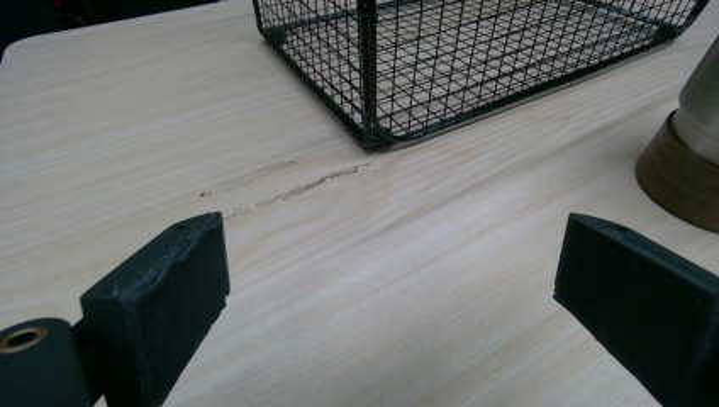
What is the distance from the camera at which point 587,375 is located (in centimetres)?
13.4

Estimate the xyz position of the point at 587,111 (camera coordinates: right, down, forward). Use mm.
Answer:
(160, -65, 257)

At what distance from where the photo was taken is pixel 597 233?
0.08 meters

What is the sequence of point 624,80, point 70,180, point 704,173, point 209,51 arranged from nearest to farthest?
point 704,173
point 70,180
point 624,80
point 209,51

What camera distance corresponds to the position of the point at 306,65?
0.30 metres

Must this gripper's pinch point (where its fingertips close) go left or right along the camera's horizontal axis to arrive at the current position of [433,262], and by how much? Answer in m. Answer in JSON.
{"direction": "right", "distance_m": 0.025}

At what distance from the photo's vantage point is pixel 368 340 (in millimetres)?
147

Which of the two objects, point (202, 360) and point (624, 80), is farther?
point (624, 80)

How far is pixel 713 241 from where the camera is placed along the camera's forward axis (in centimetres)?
17.5

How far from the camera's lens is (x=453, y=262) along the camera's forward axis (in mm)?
171

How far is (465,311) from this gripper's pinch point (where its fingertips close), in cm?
6.5

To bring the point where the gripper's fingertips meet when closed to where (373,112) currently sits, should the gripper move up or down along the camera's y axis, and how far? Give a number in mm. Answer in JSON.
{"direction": "up", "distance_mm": 56}

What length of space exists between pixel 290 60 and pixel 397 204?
6.79 inches

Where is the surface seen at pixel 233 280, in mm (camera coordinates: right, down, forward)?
(-58, 35, 168)

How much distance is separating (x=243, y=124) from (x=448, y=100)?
5.74 inches

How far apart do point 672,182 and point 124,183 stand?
29.5 cm

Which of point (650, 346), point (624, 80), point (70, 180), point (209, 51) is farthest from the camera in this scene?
point (209, 51)

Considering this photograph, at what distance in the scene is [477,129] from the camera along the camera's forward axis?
9.63 inches

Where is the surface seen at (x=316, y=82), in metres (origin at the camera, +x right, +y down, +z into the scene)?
(-0.034, -0.095, 0.288)

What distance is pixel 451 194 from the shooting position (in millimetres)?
203

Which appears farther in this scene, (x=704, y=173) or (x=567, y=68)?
(x=567, y=68)

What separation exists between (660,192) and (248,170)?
22.3 centimetres

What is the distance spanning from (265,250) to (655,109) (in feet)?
0.92

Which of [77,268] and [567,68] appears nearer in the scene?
[77,268]

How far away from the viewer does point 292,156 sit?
0.23 m

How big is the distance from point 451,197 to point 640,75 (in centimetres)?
21.8

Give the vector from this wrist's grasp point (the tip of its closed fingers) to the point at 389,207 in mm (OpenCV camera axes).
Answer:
(6, -5, 84)
